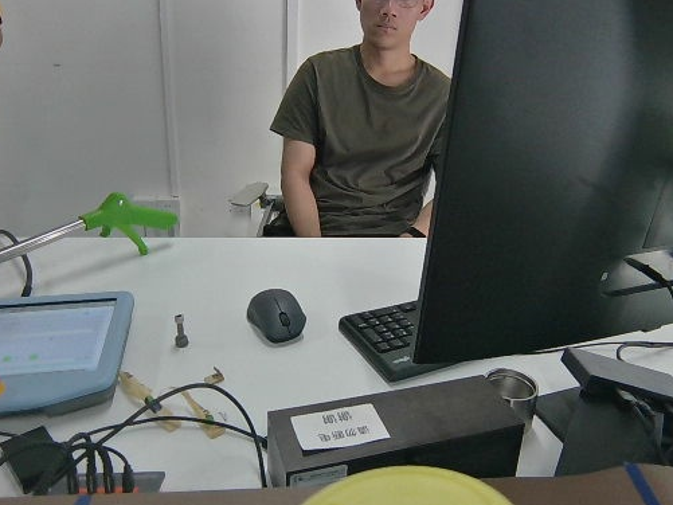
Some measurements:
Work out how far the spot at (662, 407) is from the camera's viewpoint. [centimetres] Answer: about 65.1 centimeters
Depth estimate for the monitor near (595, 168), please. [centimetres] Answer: about 49.1 centimeters
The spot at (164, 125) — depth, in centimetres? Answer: about 224.0 centimeters
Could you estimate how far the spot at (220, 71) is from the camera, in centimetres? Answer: about 217.5 centimeters
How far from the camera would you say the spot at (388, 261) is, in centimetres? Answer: about 103.9 centimeters
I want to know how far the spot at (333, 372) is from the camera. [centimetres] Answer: about 75.6 centimeters
